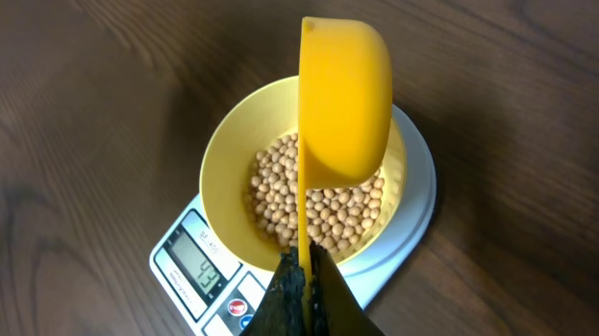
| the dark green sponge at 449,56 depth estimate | Not found. |
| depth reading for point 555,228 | 0.201 meters. |
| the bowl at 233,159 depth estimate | 0.208 meters. |
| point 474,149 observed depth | 0.234 meters. |
